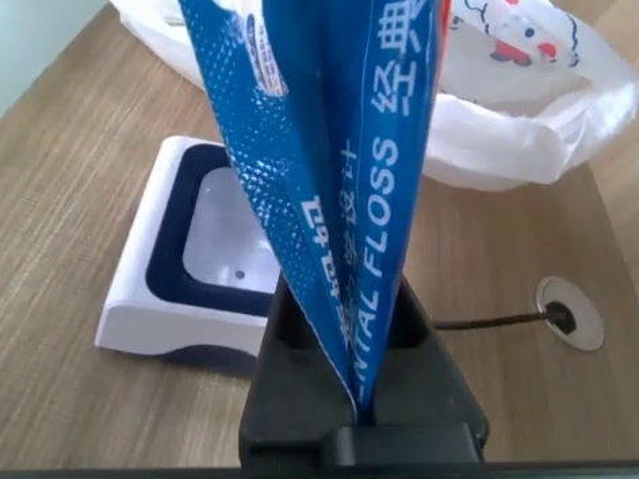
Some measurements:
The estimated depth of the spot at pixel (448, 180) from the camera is 315 millimeters.
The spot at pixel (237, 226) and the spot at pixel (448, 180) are 172 millimeters apart.
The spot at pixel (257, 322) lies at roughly 187 millimeters from the camera.
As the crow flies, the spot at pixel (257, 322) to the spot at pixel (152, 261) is 51 millimeters.
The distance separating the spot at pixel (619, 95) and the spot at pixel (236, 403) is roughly 297 millimeters.
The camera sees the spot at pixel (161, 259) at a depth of 181 millimeters.
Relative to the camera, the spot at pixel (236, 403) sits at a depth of 174 millimeters.
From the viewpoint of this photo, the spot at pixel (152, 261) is 178 millimeters away.
